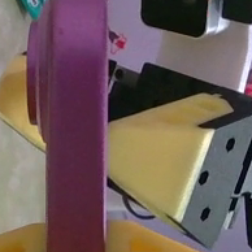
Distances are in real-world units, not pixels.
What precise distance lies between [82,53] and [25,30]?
0.440 metres

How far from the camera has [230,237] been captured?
819mm

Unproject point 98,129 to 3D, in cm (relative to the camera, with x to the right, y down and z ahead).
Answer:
(-0.4, 0.0, 6.4)

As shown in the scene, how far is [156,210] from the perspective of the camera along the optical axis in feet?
0.610

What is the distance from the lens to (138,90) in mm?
267

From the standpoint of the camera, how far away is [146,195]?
7.24 inches

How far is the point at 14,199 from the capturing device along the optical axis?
452 mm

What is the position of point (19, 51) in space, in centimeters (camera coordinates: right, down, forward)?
(-10.0, -7.0, 47.0)

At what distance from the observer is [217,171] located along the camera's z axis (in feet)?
0.650

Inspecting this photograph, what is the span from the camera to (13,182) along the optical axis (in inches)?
17.82

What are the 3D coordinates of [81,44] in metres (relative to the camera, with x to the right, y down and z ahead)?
(-0.006, -0.010, 0.063)

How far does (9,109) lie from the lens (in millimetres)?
223

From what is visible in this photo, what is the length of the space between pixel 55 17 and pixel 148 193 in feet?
0.419

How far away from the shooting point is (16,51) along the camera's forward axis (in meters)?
0.460

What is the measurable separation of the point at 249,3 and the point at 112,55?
49.0 centimetres

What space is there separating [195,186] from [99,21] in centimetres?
13.1
